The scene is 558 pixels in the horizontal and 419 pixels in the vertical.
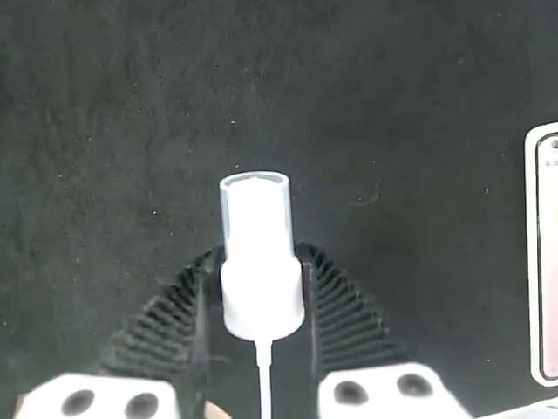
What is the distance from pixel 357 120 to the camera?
0.666 ft

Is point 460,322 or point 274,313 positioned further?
point 460,322

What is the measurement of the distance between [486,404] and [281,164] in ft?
0.656

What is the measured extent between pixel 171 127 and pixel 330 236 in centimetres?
10.0

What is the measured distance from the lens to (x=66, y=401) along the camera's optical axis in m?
0.073

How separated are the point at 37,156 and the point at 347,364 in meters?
0.179

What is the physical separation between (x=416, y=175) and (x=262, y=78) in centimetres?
9.6

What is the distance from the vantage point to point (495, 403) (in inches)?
9.79

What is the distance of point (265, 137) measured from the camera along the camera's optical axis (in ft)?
0.656

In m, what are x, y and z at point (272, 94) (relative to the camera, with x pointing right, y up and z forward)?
(-0.007, 0.058, 0.196)

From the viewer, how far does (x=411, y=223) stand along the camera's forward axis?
0.713 ft

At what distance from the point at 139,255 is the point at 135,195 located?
0.102ft

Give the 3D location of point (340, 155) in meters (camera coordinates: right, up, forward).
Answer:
(0.029, 0.028, 0.206)

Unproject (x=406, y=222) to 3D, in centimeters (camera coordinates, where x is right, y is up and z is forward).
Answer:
(6.7, -0.7, 21.7)

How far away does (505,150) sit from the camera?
0.703 feet

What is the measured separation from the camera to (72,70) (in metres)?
0.185

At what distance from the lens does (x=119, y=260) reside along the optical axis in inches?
8.04

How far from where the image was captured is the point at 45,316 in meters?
0.206

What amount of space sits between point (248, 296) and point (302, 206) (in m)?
0.097

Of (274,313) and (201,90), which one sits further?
(201,90)
